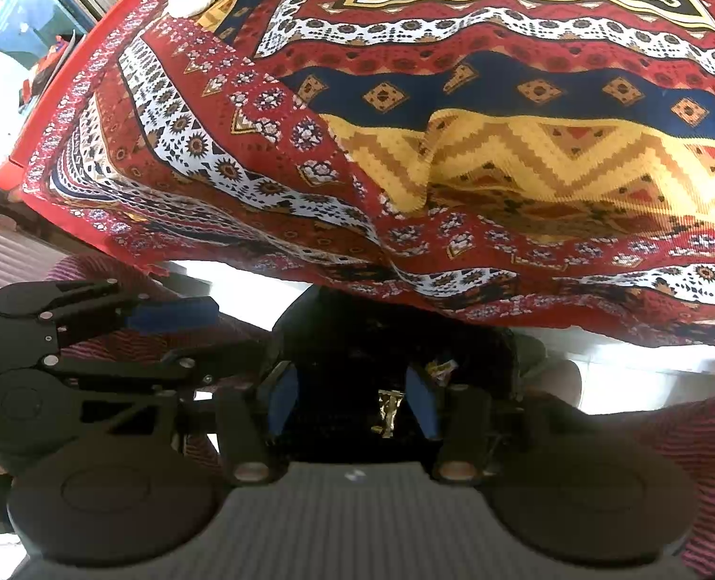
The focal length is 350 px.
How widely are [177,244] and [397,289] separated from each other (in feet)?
0.93

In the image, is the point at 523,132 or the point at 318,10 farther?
the point at 318,10

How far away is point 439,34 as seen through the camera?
11.6 cm

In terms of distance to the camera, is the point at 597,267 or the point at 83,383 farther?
the point at 597,267

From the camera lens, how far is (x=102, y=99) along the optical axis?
234 millimetres

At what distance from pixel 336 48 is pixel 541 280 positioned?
0.18 metres

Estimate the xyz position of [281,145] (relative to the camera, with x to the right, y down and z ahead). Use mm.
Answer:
(-32, -60, 136)

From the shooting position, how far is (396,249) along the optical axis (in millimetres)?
150

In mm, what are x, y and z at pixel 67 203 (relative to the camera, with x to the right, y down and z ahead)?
(-295, -87, 261)

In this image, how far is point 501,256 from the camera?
0.18 m

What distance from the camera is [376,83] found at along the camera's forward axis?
11.8cm

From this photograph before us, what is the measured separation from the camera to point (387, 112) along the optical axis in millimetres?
116

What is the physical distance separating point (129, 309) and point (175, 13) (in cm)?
25.3

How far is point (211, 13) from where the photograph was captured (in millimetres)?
199

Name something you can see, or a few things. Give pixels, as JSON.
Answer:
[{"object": "colourful scrap", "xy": [440, 367]}, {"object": "gold wrapper", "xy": [387, 412]}]

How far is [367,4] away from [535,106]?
0.11m

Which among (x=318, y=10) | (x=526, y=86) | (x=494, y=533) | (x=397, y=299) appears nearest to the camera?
(x=494, y=533)

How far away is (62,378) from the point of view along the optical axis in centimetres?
10.1
